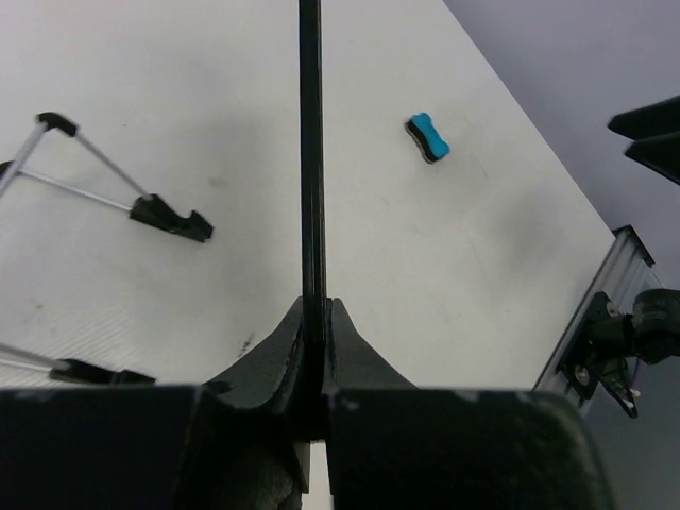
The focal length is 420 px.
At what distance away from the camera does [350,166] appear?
529mm

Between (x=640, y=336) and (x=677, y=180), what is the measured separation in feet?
0.99

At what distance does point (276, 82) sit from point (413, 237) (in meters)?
0.26

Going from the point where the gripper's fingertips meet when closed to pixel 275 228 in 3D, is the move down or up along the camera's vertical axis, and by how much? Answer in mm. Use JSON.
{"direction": "up", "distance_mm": 50}

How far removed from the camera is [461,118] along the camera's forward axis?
682 mm

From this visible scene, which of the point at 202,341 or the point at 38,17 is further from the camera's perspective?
the point at 38,17

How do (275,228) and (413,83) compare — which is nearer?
(275,228)

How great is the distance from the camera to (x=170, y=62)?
454 mm

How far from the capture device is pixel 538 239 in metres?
0.68

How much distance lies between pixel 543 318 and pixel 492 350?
12.9 cm

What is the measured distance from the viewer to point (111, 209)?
37.4 centimetres

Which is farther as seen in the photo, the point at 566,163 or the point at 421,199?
the point at 566,163

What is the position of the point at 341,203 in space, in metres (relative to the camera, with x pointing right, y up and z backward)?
(0.005, 0.068, -0.504)

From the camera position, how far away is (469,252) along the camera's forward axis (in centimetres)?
58.4

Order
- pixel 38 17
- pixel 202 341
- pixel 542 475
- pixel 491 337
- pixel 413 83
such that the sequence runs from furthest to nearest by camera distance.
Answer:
pixel 413 83, pixel 491 337, pixel 38 17, pixel 202 341, pixel 542 475

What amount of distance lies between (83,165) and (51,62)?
0.11 meters

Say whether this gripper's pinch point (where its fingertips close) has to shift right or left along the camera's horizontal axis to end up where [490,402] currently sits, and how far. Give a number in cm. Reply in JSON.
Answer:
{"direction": "right", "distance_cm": 1.7}

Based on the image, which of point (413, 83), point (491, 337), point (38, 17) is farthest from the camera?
point (413, 83)

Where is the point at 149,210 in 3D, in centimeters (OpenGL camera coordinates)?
(-16.5, 4.3, -36.5)

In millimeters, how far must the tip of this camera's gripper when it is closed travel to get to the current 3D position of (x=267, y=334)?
270

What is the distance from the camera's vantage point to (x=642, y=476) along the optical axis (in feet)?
1.97

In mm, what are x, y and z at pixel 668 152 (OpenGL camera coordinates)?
(266, 86, -332)

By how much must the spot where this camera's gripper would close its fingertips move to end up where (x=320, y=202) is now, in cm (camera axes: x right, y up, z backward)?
(0.0, 3.3, 3.6)

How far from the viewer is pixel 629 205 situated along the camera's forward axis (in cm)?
80.9

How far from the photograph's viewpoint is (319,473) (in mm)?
63

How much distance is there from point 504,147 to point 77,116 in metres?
0.63

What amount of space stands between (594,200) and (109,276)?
2.896 ft
